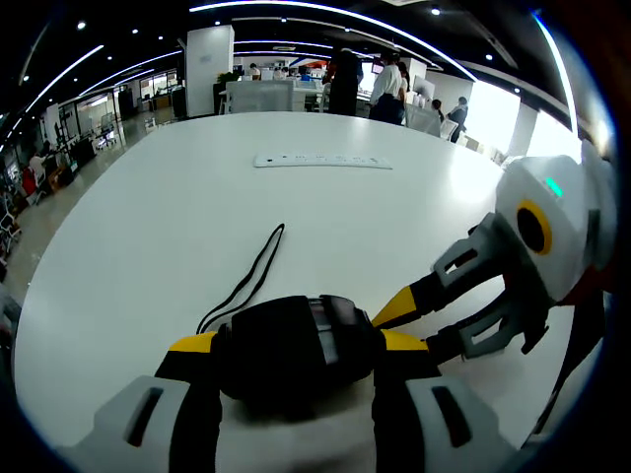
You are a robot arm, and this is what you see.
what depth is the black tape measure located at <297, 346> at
7.1 centimeters.
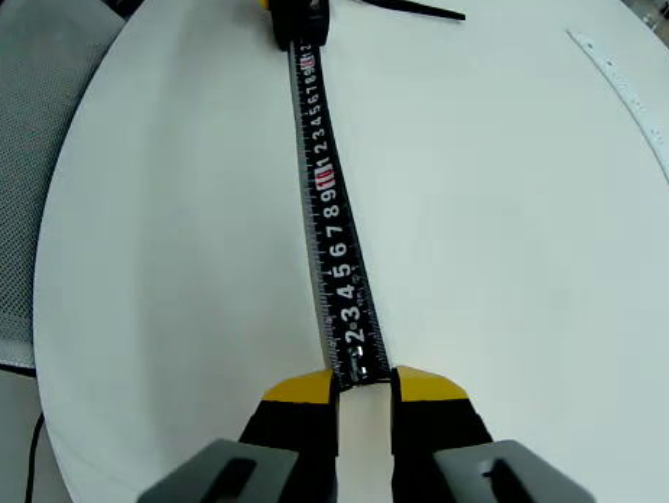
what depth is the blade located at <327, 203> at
15.2 centimeters.
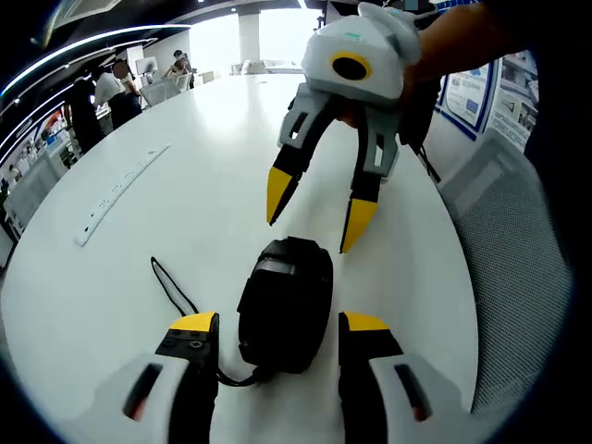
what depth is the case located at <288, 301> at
8.6 centimeters.
